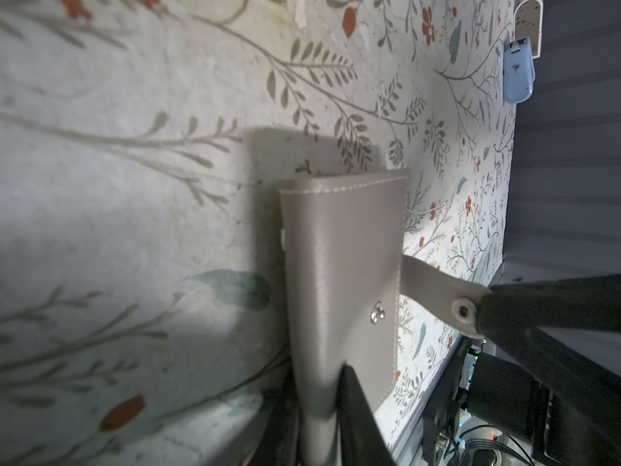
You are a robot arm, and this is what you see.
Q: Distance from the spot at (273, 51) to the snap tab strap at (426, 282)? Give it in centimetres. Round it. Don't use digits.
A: Ten centimetres
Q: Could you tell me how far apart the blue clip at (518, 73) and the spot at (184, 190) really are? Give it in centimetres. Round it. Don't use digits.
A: Thirty-nine centimetres
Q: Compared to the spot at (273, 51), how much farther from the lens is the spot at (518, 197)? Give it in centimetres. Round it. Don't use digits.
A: Thirty-nine centimetres
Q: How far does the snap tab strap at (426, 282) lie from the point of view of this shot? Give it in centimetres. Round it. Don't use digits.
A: Eleven centimetres
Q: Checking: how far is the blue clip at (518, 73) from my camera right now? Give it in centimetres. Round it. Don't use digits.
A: Twenty-nine centimetres
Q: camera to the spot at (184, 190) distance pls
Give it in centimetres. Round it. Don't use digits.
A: Six centimetres
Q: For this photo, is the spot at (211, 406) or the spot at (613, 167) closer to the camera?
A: The spot at (211, 406)
